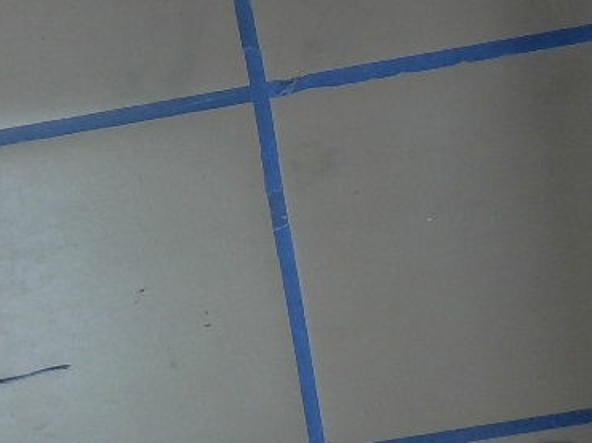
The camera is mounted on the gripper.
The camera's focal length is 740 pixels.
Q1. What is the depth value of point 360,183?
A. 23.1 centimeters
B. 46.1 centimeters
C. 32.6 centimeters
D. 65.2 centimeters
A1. B

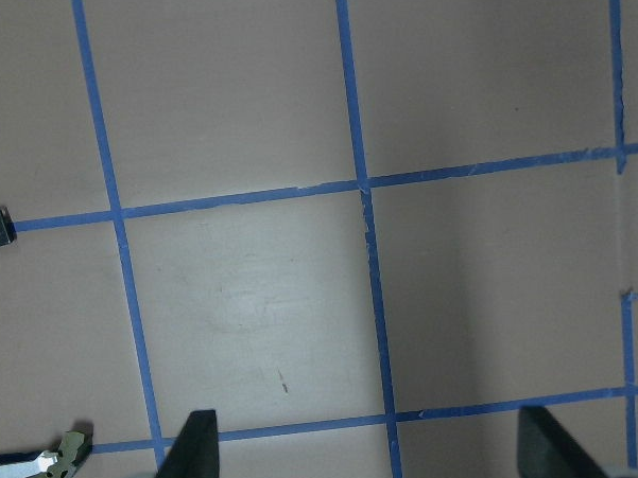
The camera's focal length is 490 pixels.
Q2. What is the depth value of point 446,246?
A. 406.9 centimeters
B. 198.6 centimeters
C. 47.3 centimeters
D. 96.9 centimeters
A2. C

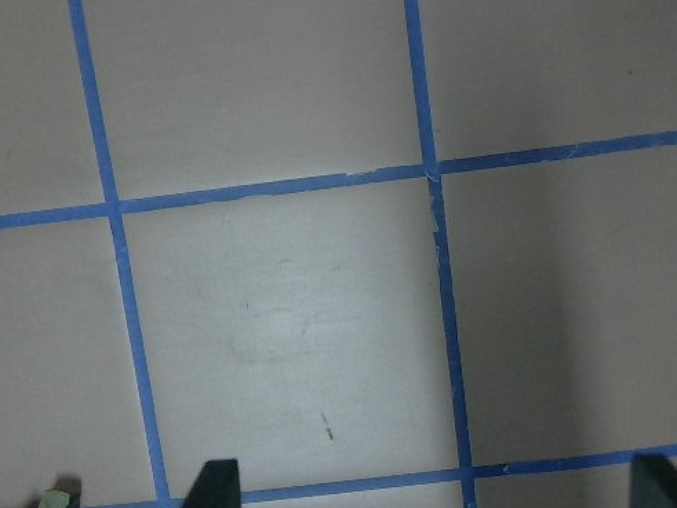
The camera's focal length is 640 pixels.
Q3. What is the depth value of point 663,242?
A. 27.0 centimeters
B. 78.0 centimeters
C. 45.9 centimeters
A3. C

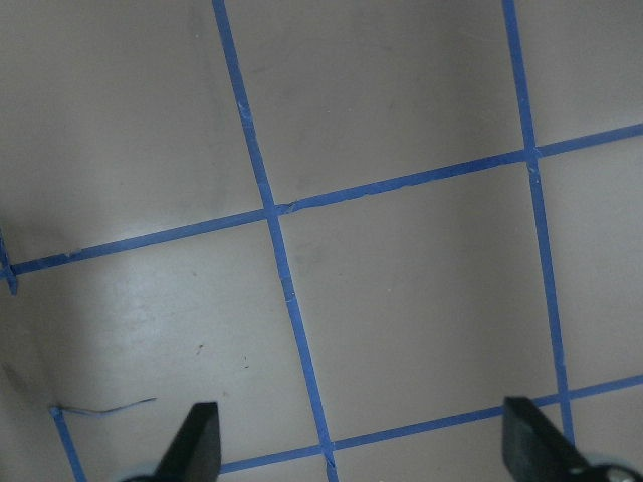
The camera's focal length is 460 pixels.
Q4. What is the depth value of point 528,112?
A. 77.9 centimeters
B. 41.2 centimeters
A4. B

